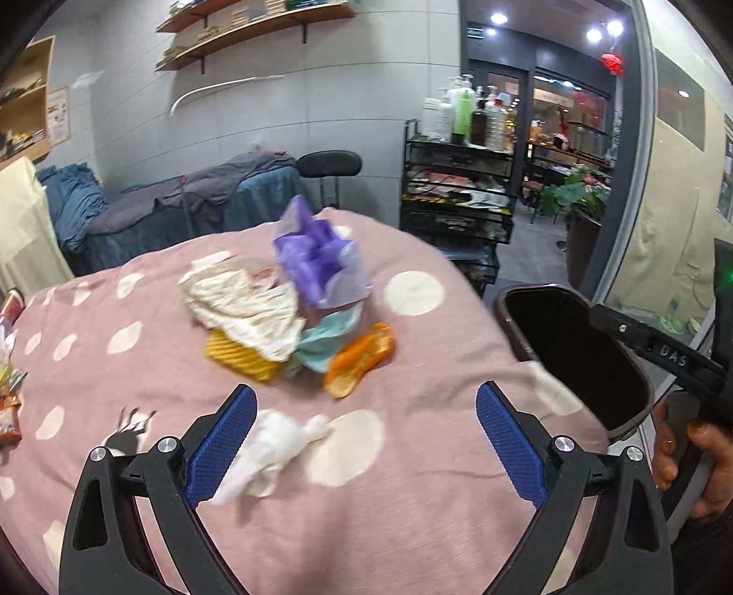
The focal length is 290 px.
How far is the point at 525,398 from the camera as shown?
191mm

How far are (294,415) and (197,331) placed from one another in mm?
157

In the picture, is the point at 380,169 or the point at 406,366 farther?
the point at 380,169

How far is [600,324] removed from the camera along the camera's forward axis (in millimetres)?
161

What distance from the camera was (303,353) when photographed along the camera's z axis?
253 mm

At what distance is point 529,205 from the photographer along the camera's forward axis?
334.9cm

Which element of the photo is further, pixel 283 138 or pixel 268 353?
pixel 283 138

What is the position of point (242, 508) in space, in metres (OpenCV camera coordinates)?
(-0.080, 0.135, 0.133)

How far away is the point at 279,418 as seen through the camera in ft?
0.59

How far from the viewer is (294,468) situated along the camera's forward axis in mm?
172

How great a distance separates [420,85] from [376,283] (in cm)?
119.2

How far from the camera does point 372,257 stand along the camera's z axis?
36.4cm

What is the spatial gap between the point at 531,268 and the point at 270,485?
7.733ft

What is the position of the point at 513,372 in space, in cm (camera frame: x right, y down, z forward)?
(12.1, 6.1, 20.7)

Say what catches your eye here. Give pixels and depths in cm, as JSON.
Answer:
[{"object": "teal scrap", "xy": [326, 340], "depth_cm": 25.2}, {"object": "purple bag", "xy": [322, 266], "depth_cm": 29.7}, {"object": "white tissue", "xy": [268, 452], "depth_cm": 15.7}, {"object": "pink sheet", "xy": [413, 505], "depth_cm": 13.0}, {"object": "bin", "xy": [575, 352], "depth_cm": 42.3}, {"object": "white crumpled sheet", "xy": [245, 313], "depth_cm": 27.2}]

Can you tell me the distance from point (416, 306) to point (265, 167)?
1032mm

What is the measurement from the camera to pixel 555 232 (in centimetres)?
276.2

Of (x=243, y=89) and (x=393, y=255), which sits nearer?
(x=393, y=255)
